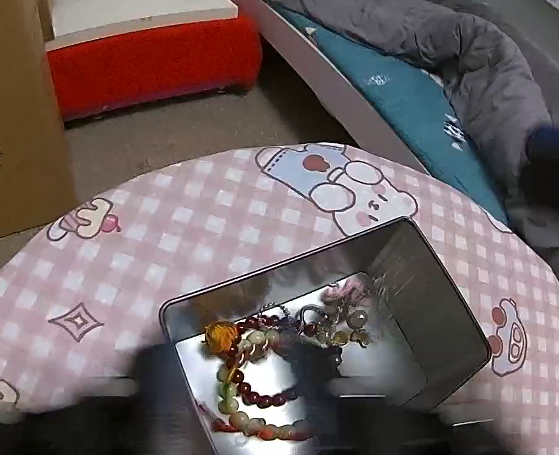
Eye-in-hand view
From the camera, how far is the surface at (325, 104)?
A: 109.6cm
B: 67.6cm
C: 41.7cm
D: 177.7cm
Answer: A
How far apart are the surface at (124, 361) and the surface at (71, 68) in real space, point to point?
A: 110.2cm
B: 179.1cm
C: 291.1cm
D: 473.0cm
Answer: A
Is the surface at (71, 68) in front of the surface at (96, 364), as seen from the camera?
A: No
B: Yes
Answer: A
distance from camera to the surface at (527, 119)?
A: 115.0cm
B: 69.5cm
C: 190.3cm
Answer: B
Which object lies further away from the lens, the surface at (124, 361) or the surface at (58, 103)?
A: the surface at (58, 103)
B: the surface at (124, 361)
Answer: A
